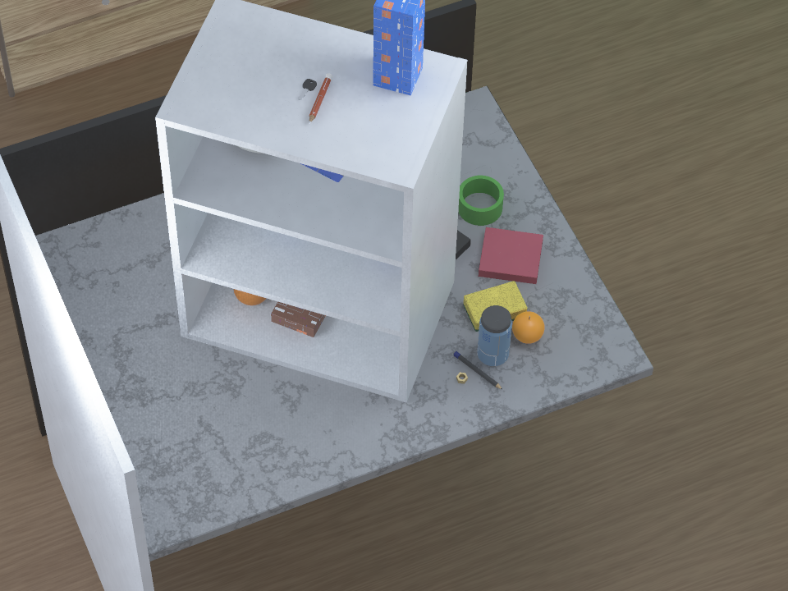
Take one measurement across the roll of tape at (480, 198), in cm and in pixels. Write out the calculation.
True size ~ 10.6 cm
Endpoints: (479, 225), (482, 176)
Apparent size = sqrt((482 - 479)**2 + (225 - 176)**2) = 49 px
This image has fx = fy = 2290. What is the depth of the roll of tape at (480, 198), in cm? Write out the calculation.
Depth = focal length * true size / apparent size = 2290 * 10.6 / 49 = 495.4 cm
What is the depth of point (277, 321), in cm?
450.8
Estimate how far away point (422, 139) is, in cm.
393.1
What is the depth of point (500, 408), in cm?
443.1
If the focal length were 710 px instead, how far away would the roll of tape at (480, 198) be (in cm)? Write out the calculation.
Depth = focal length * true size / apparent size = 710 * 10.6 / 49 = 153.6 cm
